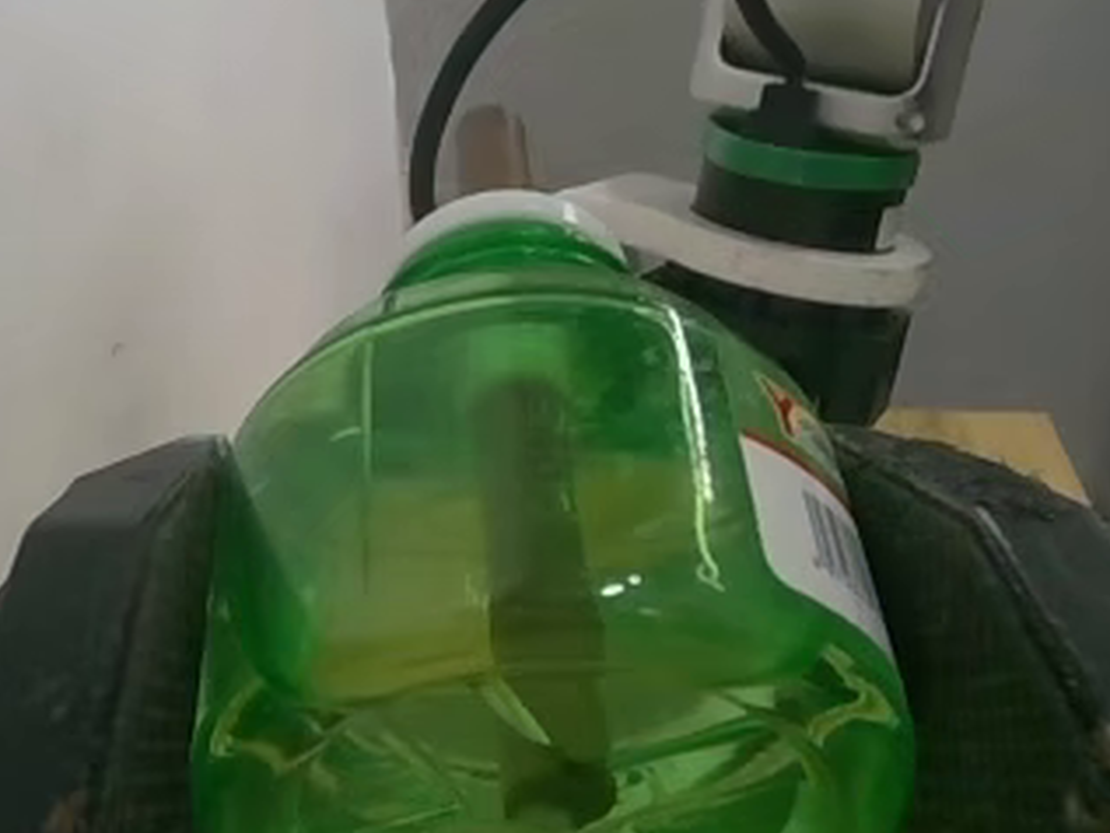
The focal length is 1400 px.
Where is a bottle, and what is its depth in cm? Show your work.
Position in the image: (555, 701)
Endpoints: (215, 579), (866, 579)
Apparent size = 866 − 215 = 651 px
Real size ≈ 4.0 cm
Distance = focal length × real size ÷ apparent size = 1400 × 4.0 ÷ 651 = 8.6 cm
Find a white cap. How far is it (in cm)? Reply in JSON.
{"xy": [498, 204], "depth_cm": 12.0}
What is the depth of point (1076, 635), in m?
0.069
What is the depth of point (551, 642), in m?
0.076
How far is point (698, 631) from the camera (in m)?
0.076
